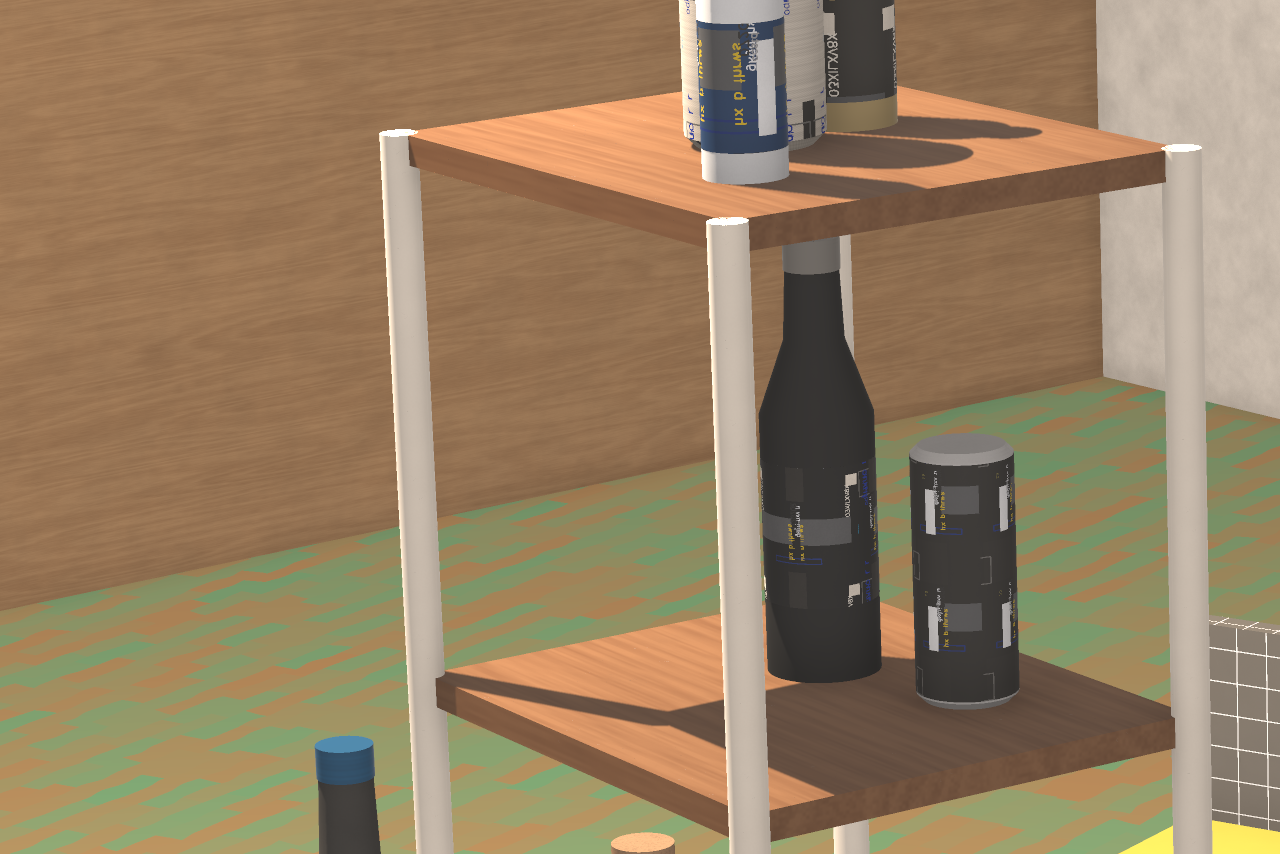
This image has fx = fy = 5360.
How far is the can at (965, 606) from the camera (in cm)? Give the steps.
Physical size ≈ 14.0 cm
Edge pixels: (960, 433), (968, 709)
Size in the image = √((968 - 960)² + (709 - 433)²) = 276 px
Distance = focal length × physical size / size in the image = 5360 × 14.0 / 276 = 271.9 cm
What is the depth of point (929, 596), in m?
2.72
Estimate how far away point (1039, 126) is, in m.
2.71
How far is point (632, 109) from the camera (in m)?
2.81
